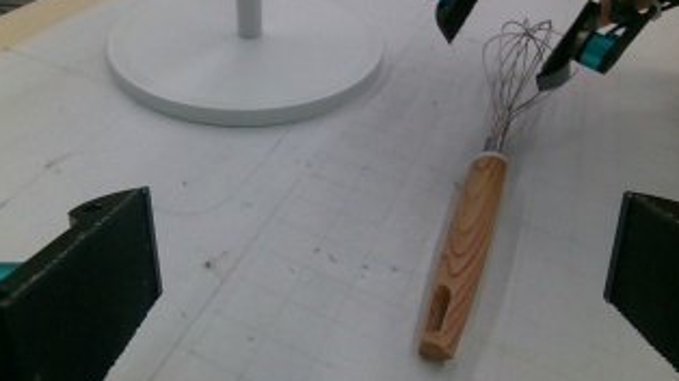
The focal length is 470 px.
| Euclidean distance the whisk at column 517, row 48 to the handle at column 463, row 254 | 26.3 cm |
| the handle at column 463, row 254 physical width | 1.8 cm |
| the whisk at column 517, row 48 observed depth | 40.7 cm |
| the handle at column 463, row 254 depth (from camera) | 21.5 cm |
